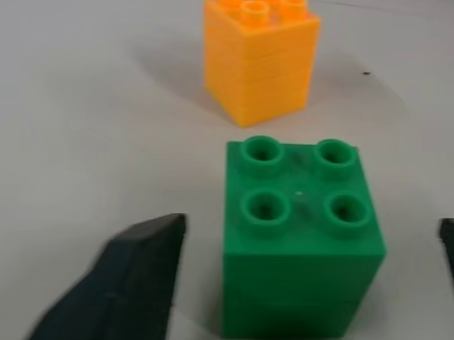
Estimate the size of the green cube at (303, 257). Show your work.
Physical size: about 5.0 cm
Edges: (302, 336), (306, 145)
Size in the image = sqrt((306 - 302)^2 + (336 - 145)^2) = 191 px
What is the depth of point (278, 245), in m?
0.086
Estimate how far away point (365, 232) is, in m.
0.088
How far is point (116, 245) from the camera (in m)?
0.074
